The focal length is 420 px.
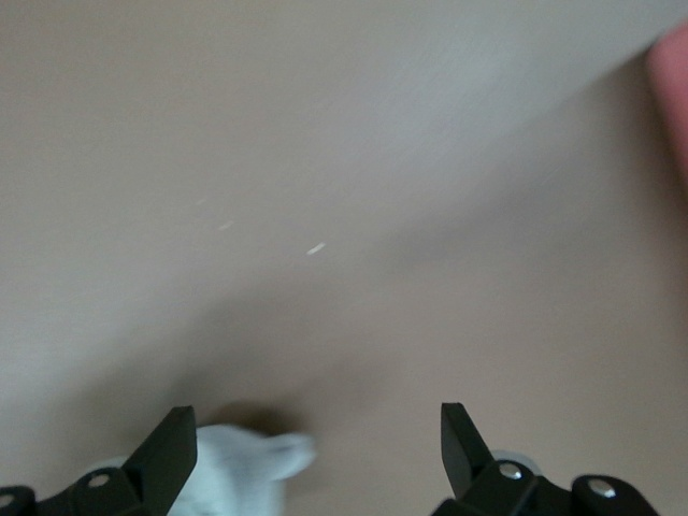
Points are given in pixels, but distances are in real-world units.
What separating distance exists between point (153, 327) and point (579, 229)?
33.4 cm

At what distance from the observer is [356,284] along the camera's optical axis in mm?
315

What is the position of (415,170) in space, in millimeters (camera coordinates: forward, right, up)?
(309, 51, 66)

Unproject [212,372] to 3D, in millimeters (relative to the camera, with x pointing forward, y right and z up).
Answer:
(315, -102, -86)

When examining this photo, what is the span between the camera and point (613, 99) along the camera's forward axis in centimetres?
31.1

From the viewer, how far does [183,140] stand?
0.30 meters

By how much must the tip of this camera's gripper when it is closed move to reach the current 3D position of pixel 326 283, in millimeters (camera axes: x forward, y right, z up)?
(150, -4, 42)

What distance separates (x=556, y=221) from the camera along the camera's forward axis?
1.047 feet

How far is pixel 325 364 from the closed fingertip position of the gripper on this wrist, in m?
0.16

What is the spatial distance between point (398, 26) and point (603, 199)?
20.3cm

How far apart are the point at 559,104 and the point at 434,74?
98 millimetres

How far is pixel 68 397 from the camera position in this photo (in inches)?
12.18

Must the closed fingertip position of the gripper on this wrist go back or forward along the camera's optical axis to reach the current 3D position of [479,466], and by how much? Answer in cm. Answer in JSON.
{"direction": "back", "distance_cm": 5.1}

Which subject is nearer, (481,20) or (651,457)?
(481,20)

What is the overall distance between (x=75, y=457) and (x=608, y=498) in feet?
1.18

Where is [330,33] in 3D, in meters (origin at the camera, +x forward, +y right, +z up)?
(0.296, -0.011, 0.162)

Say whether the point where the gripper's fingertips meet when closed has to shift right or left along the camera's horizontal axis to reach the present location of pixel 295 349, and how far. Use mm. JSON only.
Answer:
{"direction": "left", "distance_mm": 28}

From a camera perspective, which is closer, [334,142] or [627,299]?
[334,142]

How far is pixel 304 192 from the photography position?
30.6 centimetres

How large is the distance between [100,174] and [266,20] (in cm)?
16.1

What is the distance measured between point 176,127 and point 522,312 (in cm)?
29.4

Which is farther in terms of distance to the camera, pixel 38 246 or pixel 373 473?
pixel 373 473

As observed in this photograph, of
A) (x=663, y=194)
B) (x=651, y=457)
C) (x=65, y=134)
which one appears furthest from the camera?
(x=651, y=457)

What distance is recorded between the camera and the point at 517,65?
0.31m

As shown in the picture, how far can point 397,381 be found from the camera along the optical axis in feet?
1.06

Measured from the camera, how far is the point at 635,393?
1.108ft

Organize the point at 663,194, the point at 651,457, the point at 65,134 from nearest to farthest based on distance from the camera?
the point at 65,134 → the point at 663,194 → the point at 651,457
